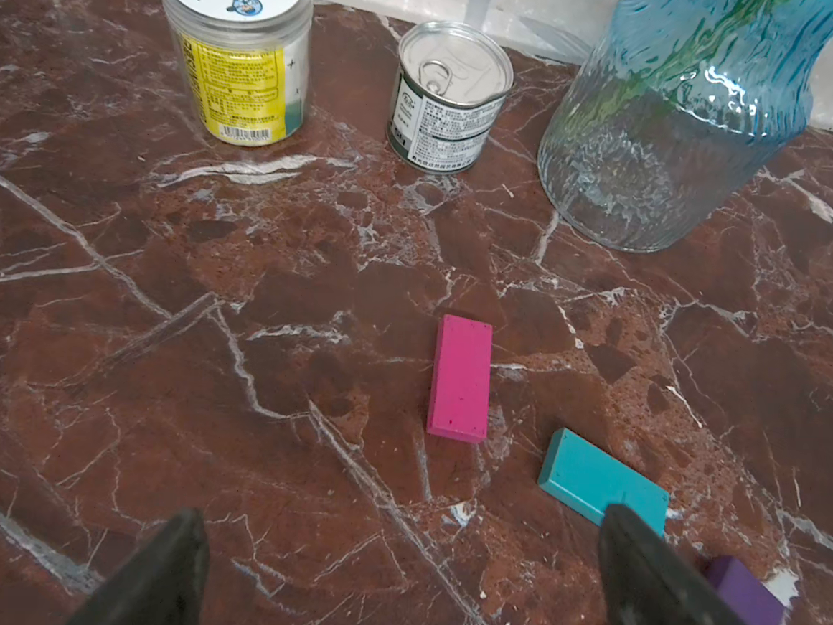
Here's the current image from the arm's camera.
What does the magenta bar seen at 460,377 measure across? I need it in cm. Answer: About 3.1 centimeters.
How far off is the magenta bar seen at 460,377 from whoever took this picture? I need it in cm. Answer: About 25.7 centimeters.
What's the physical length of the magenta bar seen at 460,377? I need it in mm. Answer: About 62 millimeters.
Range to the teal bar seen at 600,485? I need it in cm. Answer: About 24.3 centimeters.
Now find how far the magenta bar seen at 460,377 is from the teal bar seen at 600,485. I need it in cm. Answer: About 8.5 centimeters.
